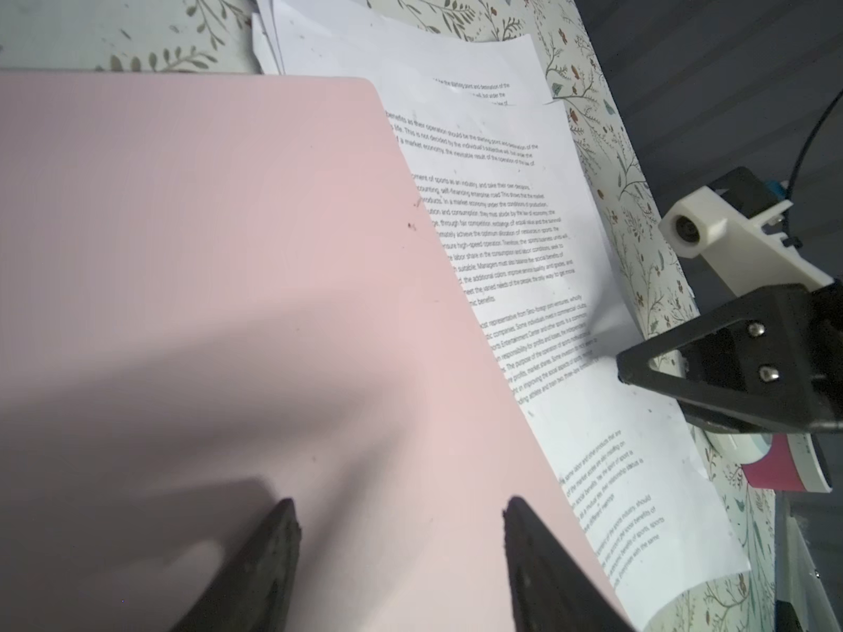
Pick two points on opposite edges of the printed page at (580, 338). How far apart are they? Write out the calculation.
Physical size: about 41.9 cm
Edge pixels: (412, 68), (728, 574)
Apparent size = sqrt((728 - 412)^2 + (574 - 68)^2) = 597 px
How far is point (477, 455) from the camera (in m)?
0.147
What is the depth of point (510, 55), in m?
0.277
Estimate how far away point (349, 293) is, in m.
0.129
